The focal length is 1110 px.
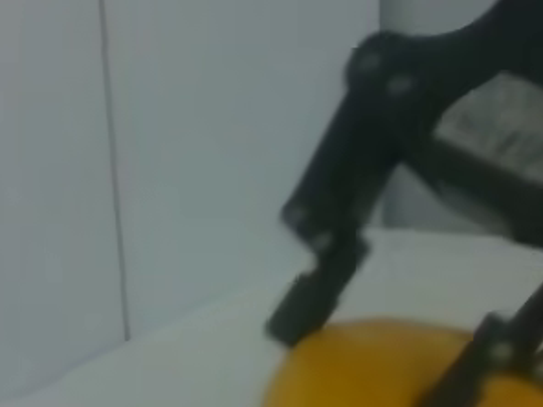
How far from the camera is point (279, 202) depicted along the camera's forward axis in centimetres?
83.2

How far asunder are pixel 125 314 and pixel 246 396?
4.78 inches

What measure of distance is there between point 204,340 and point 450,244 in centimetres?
27.3

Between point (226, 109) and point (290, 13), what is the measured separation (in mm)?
104

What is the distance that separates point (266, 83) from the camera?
2.625ft

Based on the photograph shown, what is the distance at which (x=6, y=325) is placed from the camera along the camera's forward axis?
59.0cm

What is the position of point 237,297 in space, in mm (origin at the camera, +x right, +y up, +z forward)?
(-23, -66, 774)

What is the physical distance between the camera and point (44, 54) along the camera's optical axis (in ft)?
1.961

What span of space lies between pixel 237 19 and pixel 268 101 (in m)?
0.072

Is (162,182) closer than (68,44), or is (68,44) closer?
(68,44)

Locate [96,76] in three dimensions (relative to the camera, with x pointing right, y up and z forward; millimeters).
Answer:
(-100, 73, 636)

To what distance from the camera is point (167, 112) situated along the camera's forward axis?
70.0 centimetres

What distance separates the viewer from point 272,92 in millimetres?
807

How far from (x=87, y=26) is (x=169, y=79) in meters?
0.086

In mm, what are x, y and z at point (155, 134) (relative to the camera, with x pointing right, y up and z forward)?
(-72, 43, 691)

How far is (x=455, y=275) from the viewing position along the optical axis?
0.801m

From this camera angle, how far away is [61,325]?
24.78 inches

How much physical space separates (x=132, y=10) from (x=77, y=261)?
0.152 m

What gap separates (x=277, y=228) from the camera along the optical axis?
0.834m
